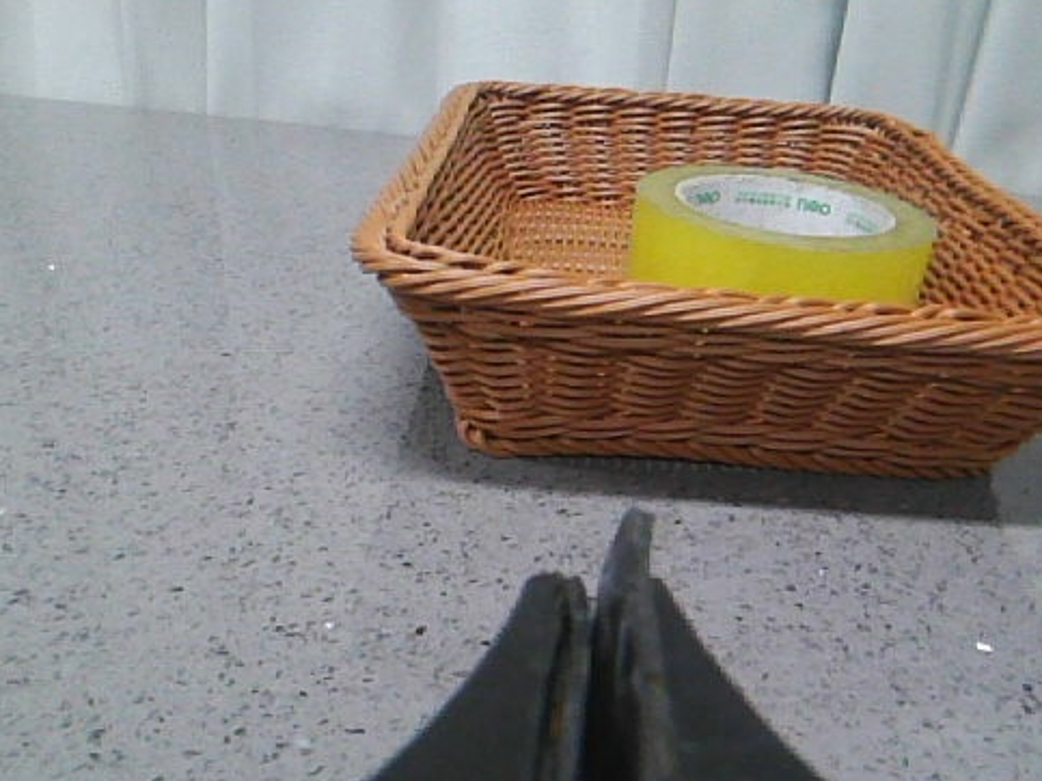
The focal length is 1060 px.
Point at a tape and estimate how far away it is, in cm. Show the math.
Pixel: (799, 255)
Endpoints: (635, 218), (931, 247)
Size in the image = sqrt((931 - 635)^2 + (247 - 218)^2) = 297 px
Actual size: about 10.3 cm
Depth = focal length * actual size / size in the image = 1060 * 10.3 / 297 = 36.8 cm
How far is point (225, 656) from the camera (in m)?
0.234
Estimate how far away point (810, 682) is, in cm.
24.5
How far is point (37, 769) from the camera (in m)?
0.200
